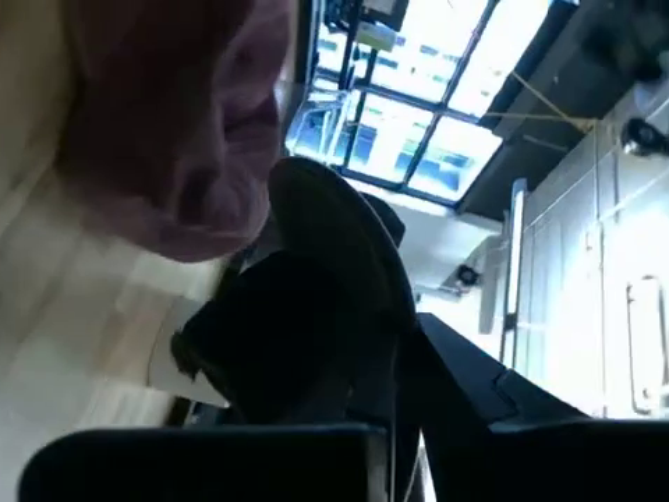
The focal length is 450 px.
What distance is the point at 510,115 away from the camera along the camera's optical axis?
9.804 ft

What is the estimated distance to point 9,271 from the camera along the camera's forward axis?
20.4 centimetres

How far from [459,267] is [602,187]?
4.659 ft

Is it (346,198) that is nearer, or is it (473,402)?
(473,402)

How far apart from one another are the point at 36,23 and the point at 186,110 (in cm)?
6.5

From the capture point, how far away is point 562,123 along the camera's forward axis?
2.945m

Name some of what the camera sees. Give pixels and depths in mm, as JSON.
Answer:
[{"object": "hat", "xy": [324, 279], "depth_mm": 146}]

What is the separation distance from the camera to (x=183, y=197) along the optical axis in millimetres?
254

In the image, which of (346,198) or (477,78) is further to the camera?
(477,78)

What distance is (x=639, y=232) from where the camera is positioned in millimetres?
2448

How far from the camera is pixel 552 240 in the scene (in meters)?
3.140

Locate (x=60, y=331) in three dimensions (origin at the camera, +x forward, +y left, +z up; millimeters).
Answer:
(265, 154, -45)

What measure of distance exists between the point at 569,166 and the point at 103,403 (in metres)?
3.386

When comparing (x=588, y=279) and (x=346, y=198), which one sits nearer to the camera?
(x=346, y=198)

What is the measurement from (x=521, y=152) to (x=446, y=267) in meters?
1.211

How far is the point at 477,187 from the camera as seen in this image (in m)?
3.483

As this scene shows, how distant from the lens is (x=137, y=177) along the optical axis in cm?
23.3

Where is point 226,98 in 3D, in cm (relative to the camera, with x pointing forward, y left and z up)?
(26.3, 6.1, 8.8)
